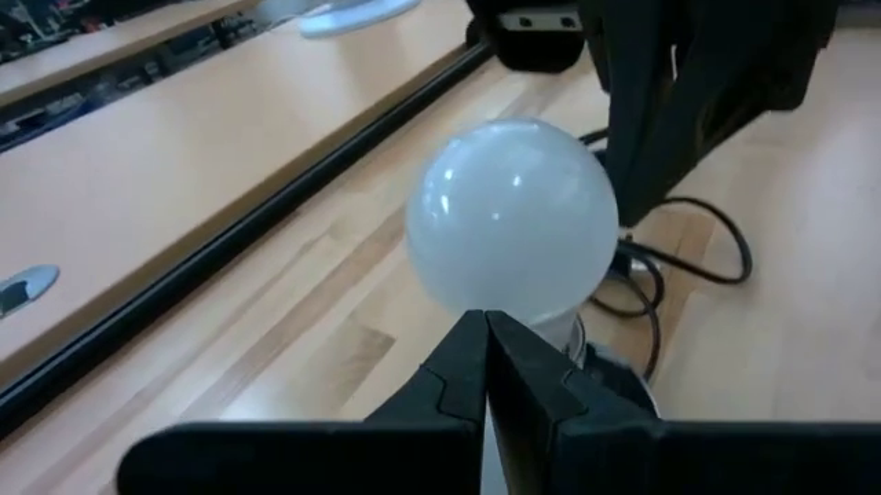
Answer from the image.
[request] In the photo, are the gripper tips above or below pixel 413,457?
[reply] The gripper tips appear above pixel 413,457 in the photo.
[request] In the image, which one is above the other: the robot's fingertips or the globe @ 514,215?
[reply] In the image, the globe @ 514,215 is above the robot's fingertips.
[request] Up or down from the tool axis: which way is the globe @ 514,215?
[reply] Go up.
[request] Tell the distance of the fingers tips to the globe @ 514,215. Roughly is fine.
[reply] Estimated at 3 cm.
